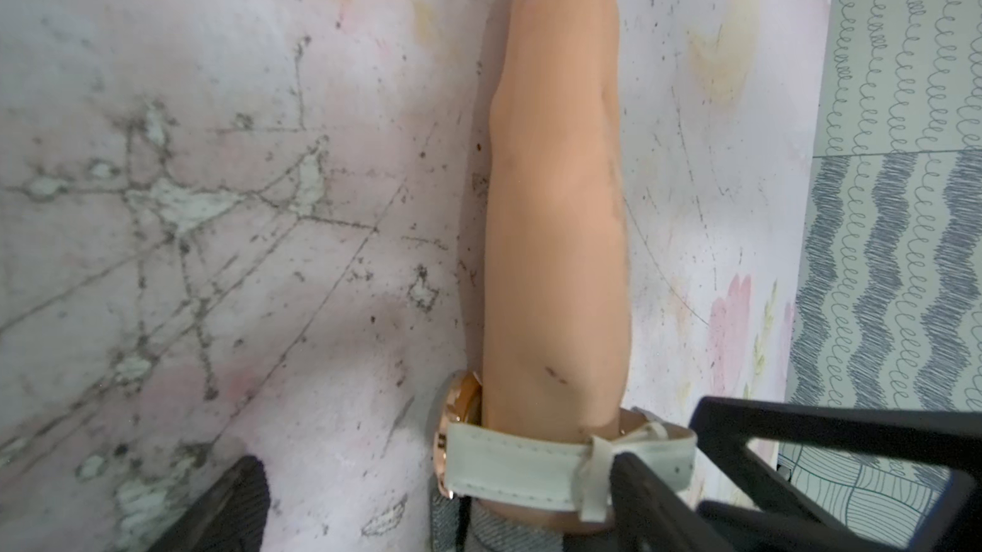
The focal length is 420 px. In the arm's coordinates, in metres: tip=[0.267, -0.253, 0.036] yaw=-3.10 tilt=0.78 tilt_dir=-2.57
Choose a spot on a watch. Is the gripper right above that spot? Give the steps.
Watch: at (493, 466)
Where the gripper would land: (382, 437)
Error right in the picture ≈ 0.015 m
Error up in the picture ≈ -0.001 m
Picture right, in the arm's axes = (cos(yaw), sin(yaw)) = (cos(-3.10), sin(-3.10)) = (-0.999, -0.042)
Picture up, in the arm's axes = (-sin(yaw), cos(yaw)) = (0.042, -0.999)
Move = error right × picture right + error up × picture up = 0.015 × (-0.999, -0.042) + (-0.001) × (0.042, -0.999) = (-0.015, 0.000) m
Goal = tip + move = (0.267, -0.253) + (-0.015, 0.000) = (0.252, -0.253) m
Distance to move = √((-0.015)² + 0.000²) = 0.015 m
Lined up (within 0.02 m)? 0.015 < 0.02, so yes
